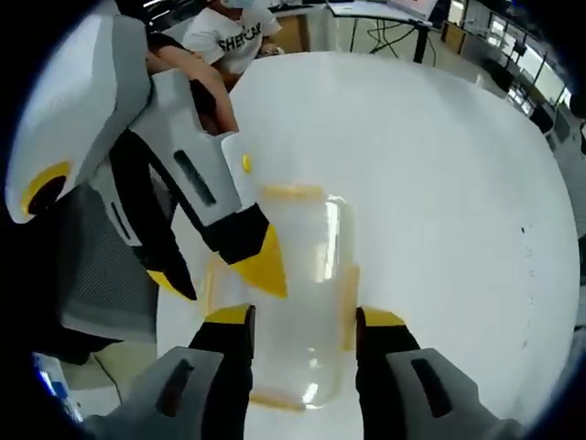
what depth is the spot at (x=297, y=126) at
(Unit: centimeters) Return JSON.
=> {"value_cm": 27.5}
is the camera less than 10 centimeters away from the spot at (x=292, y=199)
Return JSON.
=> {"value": false}
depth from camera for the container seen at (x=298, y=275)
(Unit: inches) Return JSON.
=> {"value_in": 7.9}
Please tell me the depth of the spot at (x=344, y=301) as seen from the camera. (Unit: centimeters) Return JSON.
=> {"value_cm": 18.6}
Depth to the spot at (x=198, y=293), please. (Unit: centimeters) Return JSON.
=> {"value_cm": 20.9}
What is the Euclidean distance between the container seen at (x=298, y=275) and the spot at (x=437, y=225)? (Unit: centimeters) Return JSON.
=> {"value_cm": 17.8}
